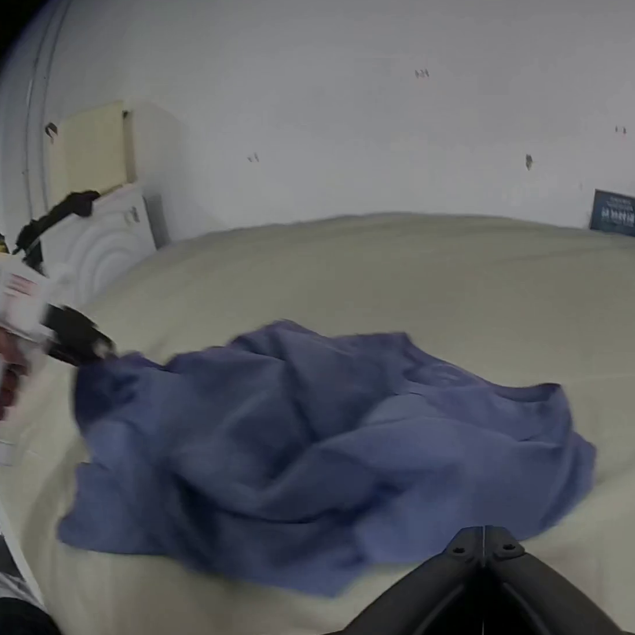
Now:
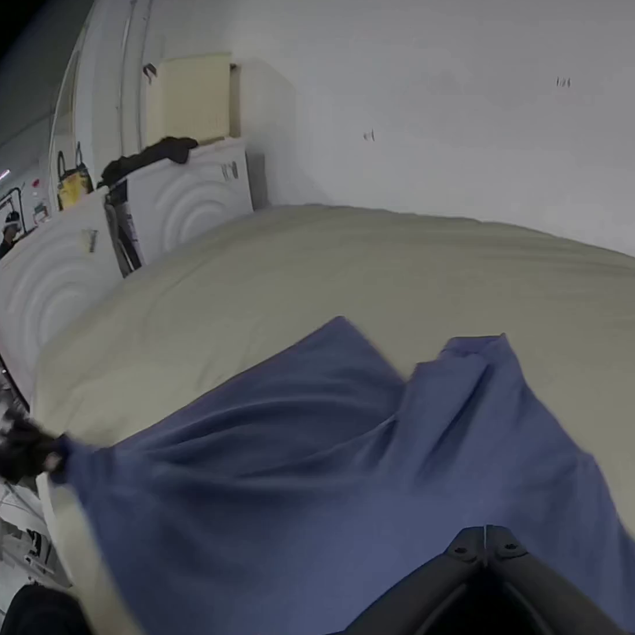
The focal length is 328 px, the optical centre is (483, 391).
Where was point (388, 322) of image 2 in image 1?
[272, 303]
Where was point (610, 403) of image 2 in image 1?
[465, 320]
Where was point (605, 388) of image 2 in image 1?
[460, 311]
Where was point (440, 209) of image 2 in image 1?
[326, 212]
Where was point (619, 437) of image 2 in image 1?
[472, 342]
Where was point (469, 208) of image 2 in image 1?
[351, 206]
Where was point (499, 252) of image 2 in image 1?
[374, 234]
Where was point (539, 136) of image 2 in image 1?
[404, 126]
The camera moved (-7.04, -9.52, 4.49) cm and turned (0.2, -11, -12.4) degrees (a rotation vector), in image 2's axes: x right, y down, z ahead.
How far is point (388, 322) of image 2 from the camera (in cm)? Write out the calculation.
Match in image 1: (272, 303)
Lens distortion: too large to triangulate
Estimated depth ~ 43.2 cm
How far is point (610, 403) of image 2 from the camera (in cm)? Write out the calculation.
Match in image 1: (465, 320)
Lens distortion: too large to triangulate
Estimated depth ~ 35.2 cm
